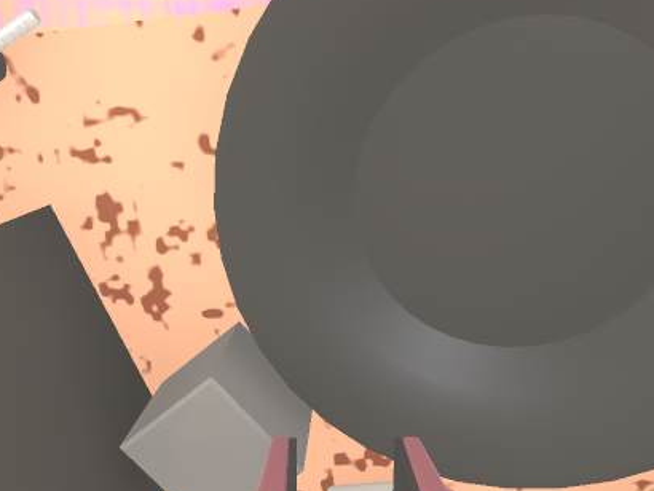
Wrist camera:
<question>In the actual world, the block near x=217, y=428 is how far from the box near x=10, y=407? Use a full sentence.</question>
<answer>Between the block near x=217, y=428 and the box near x=10, y=407, the distance is 1.9 inches.</answer>
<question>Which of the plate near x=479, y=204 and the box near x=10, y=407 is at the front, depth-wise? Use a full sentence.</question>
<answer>From the camera's viewpoint, the closer of the plate near x=479, y=204 and the box near x=10, y=407 is the box.</answer>
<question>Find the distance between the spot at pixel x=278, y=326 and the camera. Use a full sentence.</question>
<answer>The estimated depth of the spot at pixel x=278, y=326 from the camera is 5.7 inches.</answer>
